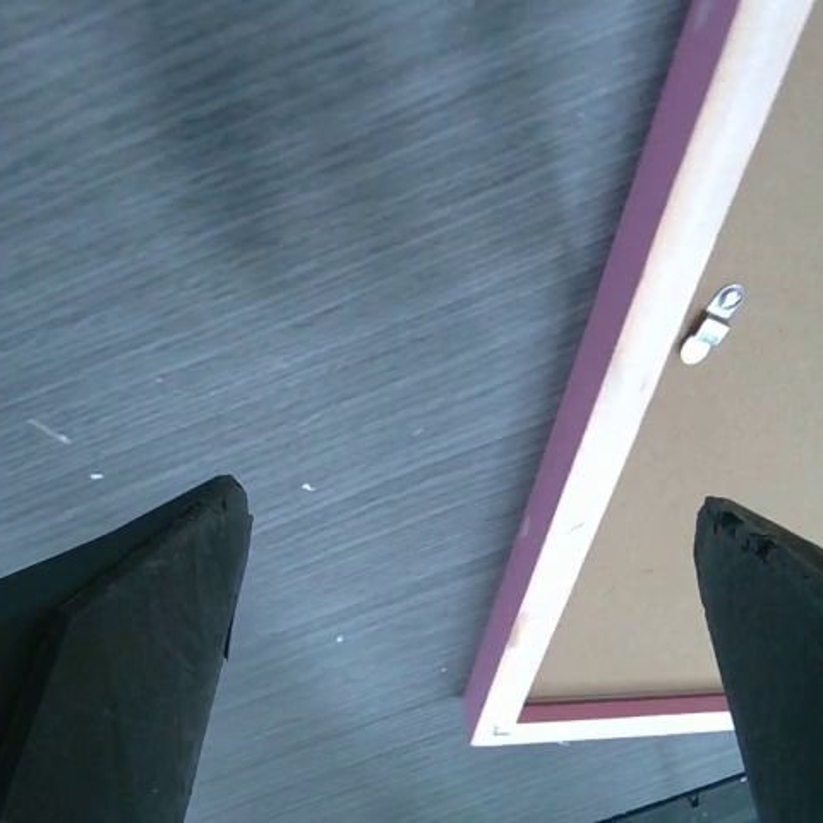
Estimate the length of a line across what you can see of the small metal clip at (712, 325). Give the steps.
Actual size ≈ 2.4 cm
Opposite edges: (686, 365), (739, 287)
Apparent size = sqrt((739 - 686)^2 + (365 - 287)^2) = 94 px
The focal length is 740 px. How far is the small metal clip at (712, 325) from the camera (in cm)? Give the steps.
Depth = focal length * actual size / apparent size = 740 * 2.4 / 94 = 18.9 cm
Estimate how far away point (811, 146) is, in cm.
17.8
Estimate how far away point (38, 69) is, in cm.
13.9
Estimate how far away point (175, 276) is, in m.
0.169
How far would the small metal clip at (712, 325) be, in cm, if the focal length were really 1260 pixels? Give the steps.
Depth = focal length * actual size / apparent size = 1260 * 2.4 / 94 = 32.2 cm
